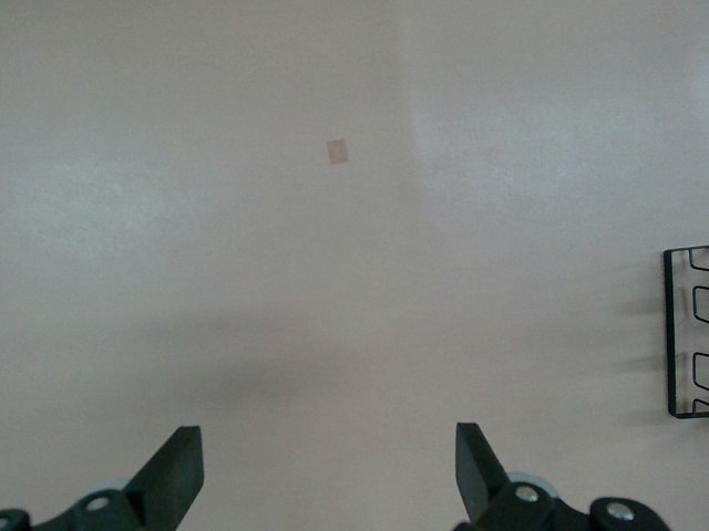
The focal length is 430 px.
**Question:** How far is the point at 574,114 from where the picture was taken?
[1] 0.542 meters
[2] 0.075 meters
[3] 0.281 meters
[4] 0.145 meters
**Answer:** [1] 0.542 meters

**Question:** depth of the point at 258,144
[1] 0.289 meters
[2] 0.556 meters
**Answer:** [2] 0.556 meters

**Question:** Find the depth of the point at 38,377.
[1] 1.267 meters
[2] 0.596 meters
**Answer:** [2] 0.596 meters

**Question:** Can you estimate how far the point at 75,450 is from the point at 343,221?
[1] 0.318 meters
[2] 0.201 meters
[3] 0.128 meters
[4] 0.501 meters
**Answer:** [4] 0.501 meters

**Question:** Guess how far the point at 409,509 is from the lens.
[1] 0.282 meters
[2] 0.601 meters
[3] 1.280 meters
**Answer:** [2] 0.601 meters

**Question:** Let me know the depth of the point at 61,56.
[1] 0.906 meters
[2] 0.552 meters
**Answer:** [2] 0.552 meters

